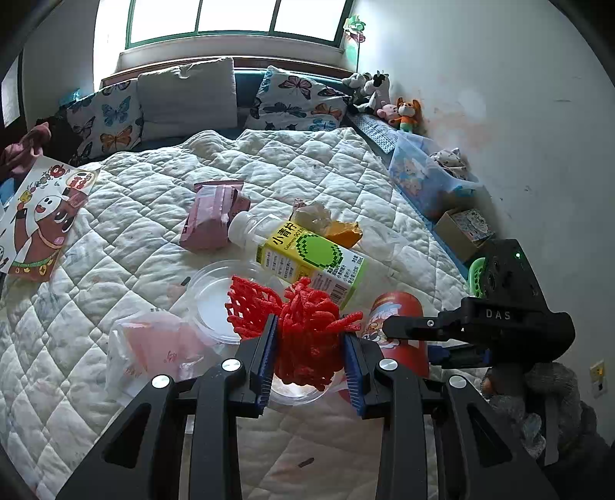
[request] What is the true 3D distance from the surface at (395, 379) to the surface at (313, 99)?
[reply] 61.8 inches
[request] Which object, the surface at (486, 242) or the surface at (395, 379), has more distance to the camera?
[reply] the surface at (486, 242)
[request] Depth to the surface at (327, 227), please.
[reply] 11.0 inches
